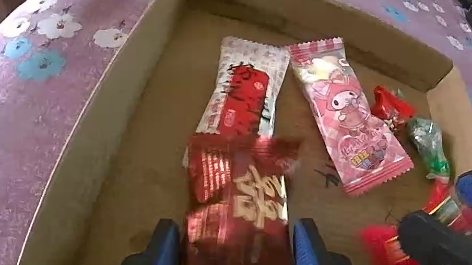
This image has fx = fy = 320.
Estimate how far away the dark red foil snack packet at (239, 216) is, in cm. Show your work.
Actual size: about 3.8 cm
Edges: (187, 215), (287, 217)
Size in the image = sqrt((287 - 187)^2 + (217 - 215)^2) = 100 px
Depth = focal length * actual size / size in the image = 320 * 3.8 / 100 = 12.2 cm
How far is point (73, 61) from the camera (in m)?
0.156
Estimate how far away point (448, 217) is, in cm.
11.8
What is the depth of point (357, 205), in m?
0.153
